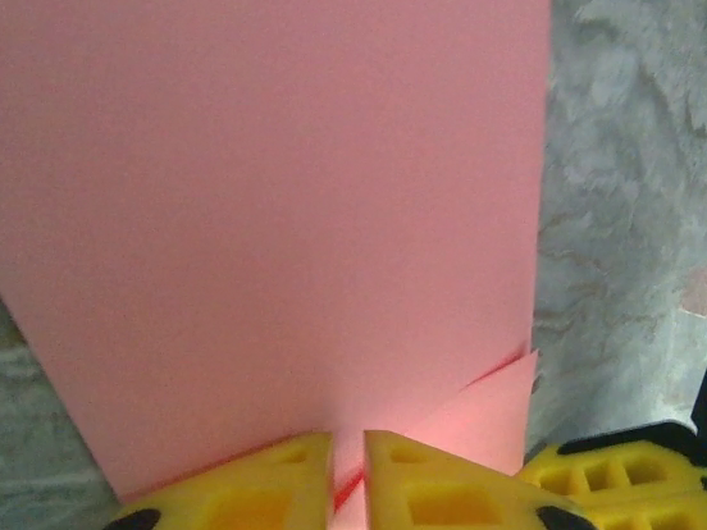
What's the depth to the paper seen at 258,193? approximately 7.1 centimetres
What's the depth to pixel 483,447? approximately 13.8 centimetres
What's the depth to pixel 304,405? approximately 8.7 centimetres
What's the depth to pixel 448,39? approximately 8.7 centimetres
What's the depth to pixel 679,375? approximately 27.4 centimetres
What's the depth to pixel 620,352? approximately 19.7 centimetres
